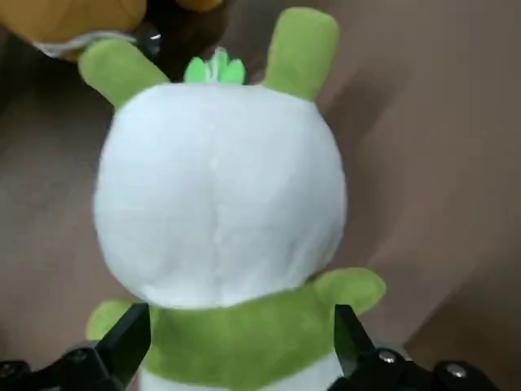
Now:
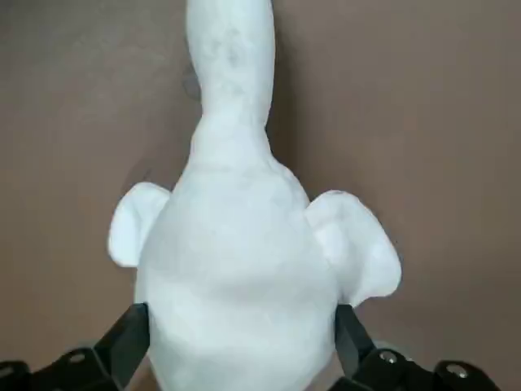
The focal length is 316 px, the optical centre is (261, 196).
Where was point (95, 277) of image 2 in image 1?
out of view
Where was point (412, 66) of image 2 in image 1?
[51, 246]
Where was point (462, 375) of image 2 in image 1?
on the gripper
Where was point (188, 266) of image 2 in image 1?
out of view
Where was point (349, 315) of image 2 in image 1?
on the gripper
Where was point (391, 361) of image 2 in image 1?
on the gripper
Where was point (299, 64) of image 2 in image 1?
out of view
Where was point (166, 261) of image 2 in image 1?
out of view
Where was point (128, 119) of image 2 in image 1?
out of view
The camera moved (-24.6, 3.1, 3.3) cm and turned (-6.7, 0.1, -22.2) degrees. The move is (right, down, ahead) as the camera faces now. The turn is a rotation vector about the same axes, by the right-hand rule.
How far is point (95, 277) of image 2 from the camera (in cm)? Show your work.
Same point in image 1: out of view, so can't triangulate
Depth ≈ 22.0 cm
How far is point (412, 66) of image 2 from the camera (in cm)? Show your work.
Same point in image 1: (51, 246)
Lens distortion: small
With the camera's turn undone = (51, 246) rotated by (6.7, -0.1, 22.2) degrees = (53, 126)
Parallax in x = 53 − 412 = -359 px
Pixels from centre = 53 − 261 = -208 px
Depth = (focal length × move right − pixels from centre × move ahead) / parallax = (316 × (-24.6) − (-208) × 3.3) / (-359) = (-7773.6 − (-686.4)) / (-359) = -7087.2 / (-359) = 19.7 cm
